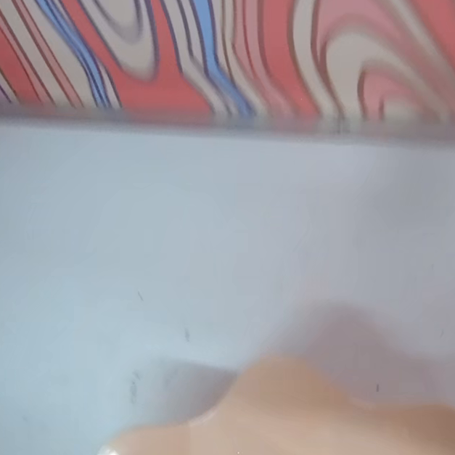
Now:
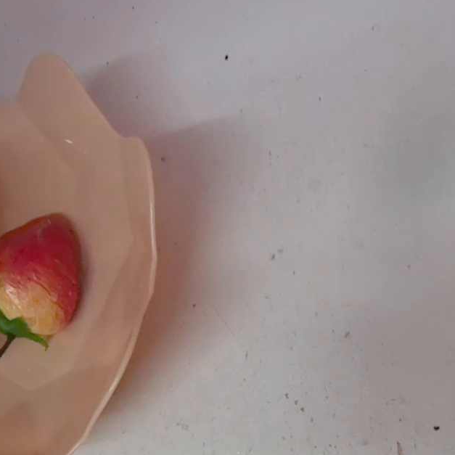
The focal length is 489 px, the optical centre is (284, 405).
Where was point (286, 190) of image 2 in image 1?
out of view
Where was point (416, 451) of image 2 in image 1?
out of view
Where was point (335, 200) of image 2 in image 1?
out of view
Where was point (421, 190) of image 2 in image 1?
out of view
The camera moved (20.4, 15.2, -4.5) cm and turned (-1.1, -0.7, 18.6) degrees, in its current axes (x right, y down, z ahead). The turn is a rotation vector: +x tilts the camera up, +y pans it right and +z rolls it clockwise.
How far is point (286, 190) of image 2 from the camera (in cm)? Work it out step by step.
Match in image 1: out of view, so can't triangulate
Depth ≈ 28.4 cm
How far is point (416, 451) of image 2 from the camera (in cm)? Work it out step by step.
Match in image 1: out of view, so can't triangulate
Depth ≈ 23.6 cm
